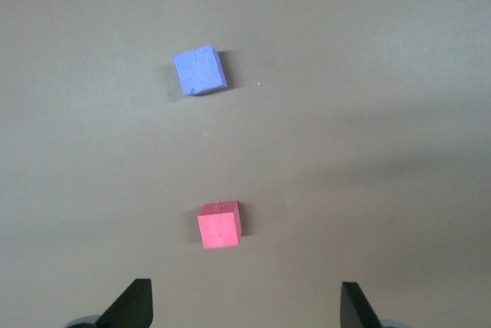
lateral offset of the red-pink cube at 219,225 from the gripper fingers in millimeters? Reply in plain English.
With respect to the gripper tips, the lateral displacement of the red-pink cube at 219,225 is 69 mm left.
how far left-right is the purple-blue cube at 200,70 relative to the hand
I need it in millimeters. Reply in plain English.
The TCP must translate sideways to align with the purple-blue cube at 200,70, by 89 mm left.
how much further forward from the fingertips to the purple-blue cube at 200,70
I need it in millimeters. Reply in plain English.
In the pointing direction, the distance still to close between the jaws and the purple-blue cube at 200,70 is 326 mm.
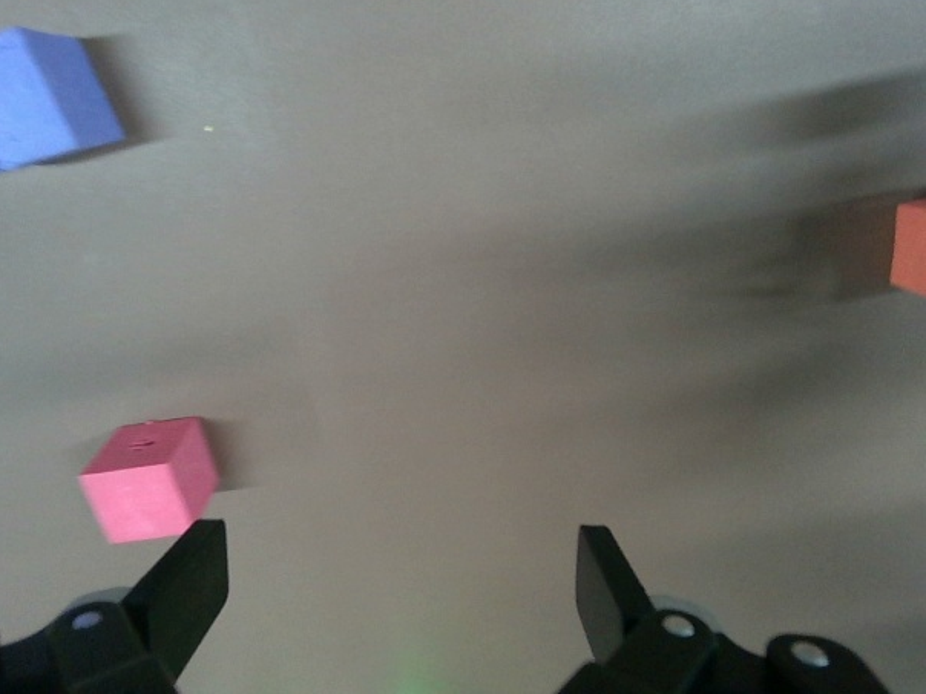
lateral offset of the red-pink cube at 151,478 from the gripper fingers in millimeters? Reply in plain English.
With respect to the gripper tips, the lateral displacement of the red-pink cube at 151,478 is 183 mm left.
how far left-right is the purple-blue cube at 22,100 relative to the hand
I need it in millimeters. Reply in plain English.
The TCP must translate sideways to align with the purple-blue cube at 22,100, by 203 mm left.
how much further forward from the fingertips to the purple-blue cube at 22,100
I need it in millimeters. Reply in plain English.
In the pointing direction, the distance still to close between the jaws and the purple-blue cube at 22,100 is 151 mm.
